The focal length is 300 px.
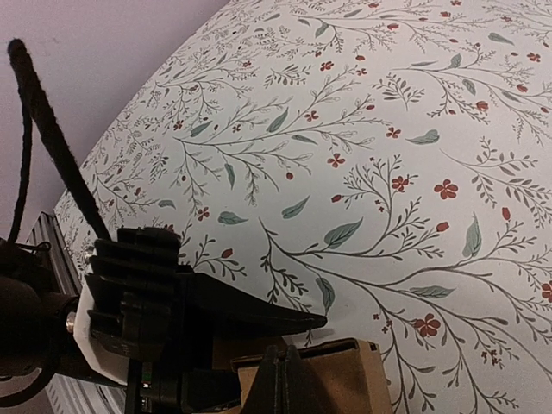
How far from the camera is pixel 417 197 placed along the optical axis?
7.69 inches

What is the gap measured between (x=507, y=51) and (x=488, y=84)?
0.219 feet

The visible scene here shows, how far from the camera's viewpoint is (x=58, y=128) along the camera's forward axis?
2.82 inches

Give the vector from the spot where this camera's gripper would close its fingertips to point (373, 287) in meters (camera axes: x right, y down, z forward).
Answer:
(0.062, 0.001, 0.088)

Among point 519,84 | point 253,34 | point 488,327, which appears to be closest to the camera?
point 488,327

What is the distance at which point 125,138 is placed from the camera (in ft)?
1.426

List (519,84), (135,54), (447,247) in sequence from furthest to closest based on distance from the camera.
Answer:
1. (135,54)
2. (519,84)
3. (447,247)

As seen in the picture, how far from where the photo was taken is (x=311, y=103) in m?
0.285

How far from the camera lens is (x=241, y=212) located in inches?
10.10

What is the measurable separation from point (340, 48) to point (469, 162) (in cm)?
20.9

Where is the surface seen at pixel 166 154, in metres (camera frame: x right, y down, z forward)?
(-0.141, -0.064, 0.353)

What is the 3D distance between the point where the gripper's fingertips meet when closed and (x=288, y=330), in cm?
7.6

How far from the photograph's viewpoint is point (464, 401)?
0.122 metres

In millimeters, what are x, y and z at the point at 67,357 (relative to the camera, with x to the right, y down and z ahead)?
(-119, 86, 122)

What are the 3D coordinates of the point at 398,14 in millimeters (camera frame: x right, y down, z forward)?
(156, -247, 303)

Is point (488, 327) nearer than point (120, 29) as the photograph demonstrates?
Yes

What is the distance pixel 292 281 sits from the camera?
20.7cm

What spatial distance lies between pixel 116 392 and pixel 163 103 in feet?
1.341

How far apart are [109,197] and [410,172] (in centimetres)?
37.5

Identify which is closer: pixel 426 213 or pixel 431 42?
pixel 426 213

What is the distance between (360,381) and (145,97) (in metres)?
0.546

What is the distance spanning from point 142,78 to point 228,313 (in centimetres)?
59.2

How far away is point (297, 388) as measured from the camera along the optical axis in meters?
0.066

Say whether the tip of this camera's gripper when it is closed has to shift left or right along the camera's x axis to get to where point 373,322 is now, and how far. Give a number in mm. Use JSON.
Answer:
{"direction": "right", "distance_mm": 60}

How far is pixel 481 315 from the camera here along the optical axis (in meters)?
0.142

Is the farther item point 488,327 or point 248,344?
point 248,344

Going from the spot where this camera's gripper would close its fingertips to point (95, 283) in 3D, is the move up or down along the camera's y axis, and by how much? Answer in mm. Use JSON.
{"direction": "up", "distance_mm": 31}
